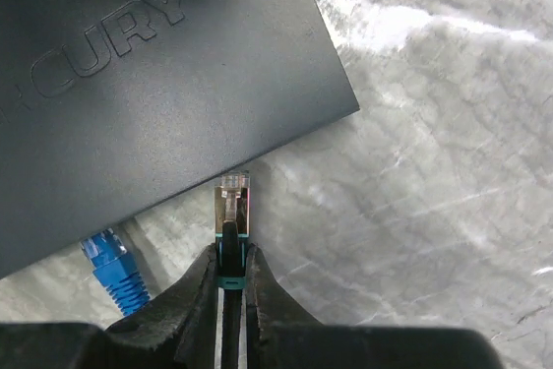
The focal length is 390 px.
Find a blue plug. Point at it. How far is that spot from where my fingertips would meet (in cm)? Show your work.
Where the fingertips would meet: at (232, 255), depth ≈ 14.9 cm
Blue plug: at (115, 271), depth ≈ 14.1 cm
Ahead = object depth - fingertip depth = 14.1 - 14.9 = -0.8 cm
Right of the fingertips ≈ -4.3 cm
Down from the fingertips ≈ 0.5 cm
Distance = √(ahead² + right² + down²) = √((-0.8)² + (-4.3)² + 0.5²) = 4.4 cm
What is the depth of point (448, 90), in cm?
12.6
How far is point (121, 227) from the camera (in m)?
0.156
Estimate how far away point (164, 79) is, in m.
0.114
